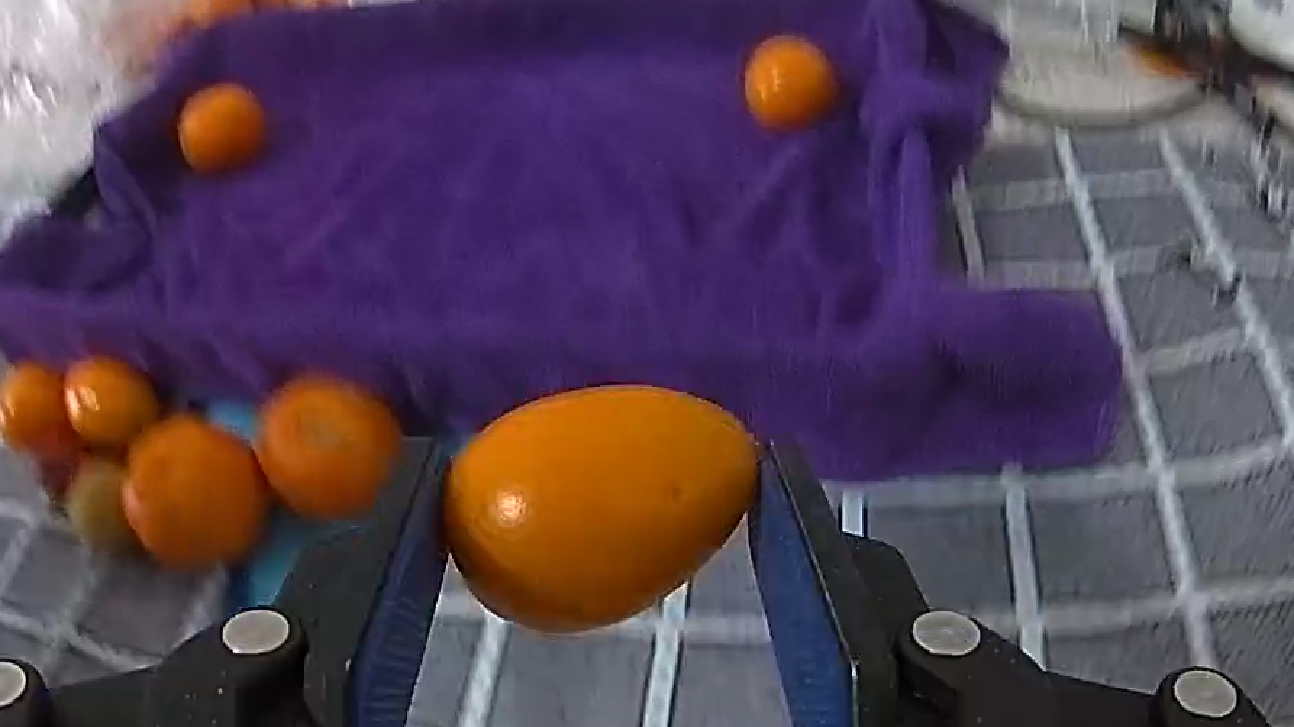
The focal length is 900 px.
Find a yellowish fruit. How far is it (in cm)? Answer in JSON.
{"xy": [586, 503], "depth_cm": 10.0}
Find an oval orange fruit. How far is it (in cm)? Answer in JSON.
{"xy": [329, 438], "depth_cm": 22.3}
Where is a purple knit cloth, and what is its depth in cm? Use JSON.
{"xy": [497, 202], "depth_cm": 32.3}
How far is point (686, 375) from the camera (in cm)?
21.6
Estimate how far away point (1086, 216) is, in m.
0.268
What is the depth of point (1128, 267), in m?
0.247
